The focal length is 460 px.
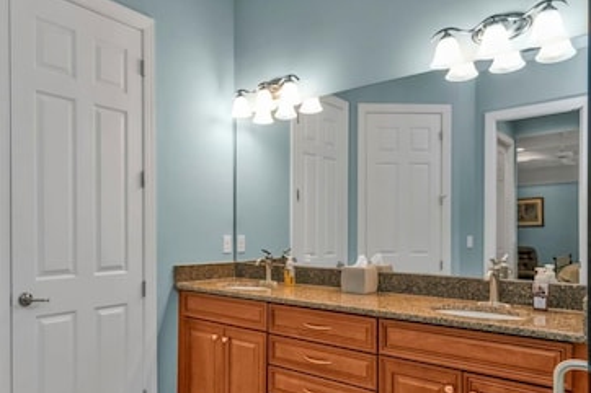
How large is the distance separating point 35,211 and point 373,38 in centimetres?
206

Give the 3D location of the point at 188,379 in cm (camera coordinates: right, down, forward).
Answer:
(-66, 113, 266)

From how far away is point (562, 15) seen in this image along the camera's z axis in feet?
7.30

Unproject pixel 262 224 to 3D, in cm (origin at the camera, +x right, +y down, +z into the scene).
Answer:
(-24, 20, 310)

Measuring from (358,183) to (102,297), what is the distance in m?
1.57

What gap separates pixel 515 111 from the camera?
2.31m

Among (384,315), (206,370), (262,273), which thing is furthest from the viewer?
(262,273)

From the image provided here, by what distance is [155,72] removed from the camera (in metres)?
2.72

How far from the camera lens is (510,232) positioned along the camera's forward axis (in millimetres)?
2269

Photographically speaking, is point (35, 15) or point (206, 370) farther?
point (206, 370)

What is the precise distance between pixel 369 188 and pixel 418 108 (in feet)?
1.59

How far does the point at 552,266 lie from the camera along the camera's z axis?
215 cm

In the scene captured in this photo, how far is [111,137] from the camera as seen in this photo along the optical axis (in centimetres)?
242

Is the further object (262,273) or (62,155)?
(262,273)

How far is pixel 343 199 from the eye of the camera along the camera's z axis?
2.77 metres

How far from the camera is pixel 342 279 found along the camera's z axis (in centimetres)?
259

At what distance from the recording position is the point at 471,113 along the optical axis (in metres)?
2.43

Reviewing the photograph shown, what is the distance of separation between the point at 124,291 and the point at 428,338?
158 centimetres

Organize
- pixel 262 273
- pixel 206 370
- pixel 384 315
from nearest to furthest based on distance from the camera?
pixel 384 315, pixel 206 370, pixel 262 273

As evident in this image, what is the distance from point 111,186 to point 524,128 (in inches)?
80.4

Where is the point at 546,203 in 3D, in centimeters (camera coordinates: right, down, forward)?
(109, 4, 220)

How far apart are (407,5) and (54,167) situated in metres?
2.05

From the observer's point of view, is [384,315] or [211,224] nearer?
[384,315]
